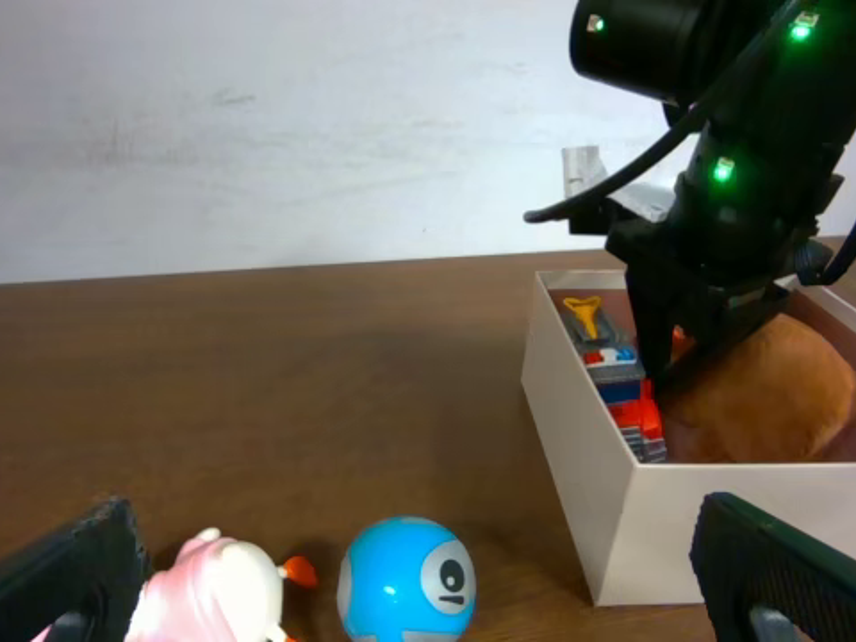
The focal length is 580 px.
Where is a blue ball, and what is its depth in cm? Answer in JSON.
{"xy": [409, 587], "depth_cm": 22.4}
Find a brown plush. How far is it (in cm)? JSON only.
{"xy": [769, 403], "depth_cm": 31.9}
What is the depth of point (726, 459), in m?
0.328
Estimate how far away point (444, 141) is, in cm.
59.0
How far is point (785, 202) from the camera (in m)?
0.242
